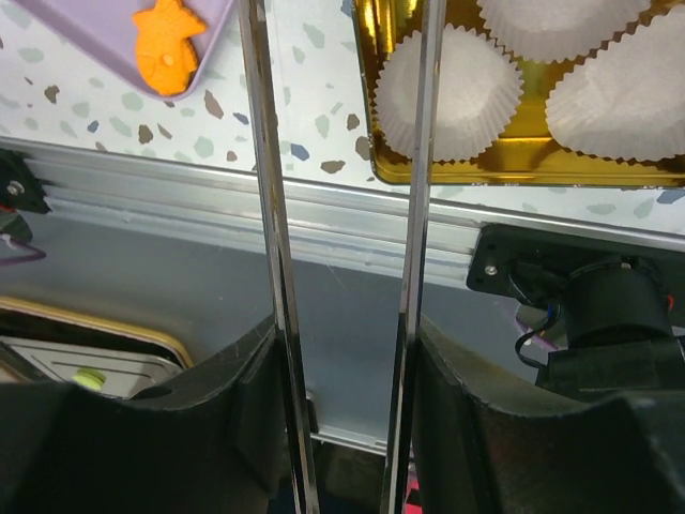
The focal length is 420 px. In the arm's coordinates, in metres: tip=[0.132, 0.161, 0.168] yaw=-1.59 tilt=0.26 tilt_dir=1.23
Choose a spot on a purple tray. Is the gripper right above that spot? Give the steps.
Purple tray: pixel (99, 26)
Where the gripper would land: (347, 314)
Gap right in the picture ≈ -0.204 m
Gap up in the picture ≈ 0.036 m
Picture right, in the arm's axes = (cos(yaw), sin(yaw)) = (cos(-1.59), sin(-1.59)) = (-0.019, -1.000)
Picture up, in the arm's axes = (-sin(yaw), cos(yaw)) = (1.000, -0.019)
Move = gap right × picture right + gap up × picture up = -0.204 × (-0.019, -1.000) + 0.036 × (1.000, -0.019) = (0.040, 0.203) m
Goal = tip + move = (0.132, 0.161) + (0.040, 0.203) = (0.172, 0.364) m
Length of the move = √(0.040² + 0.203²) = 0.207 m
Lined up (within 0.02 m)? 0.207 ≥ 0.02, so no
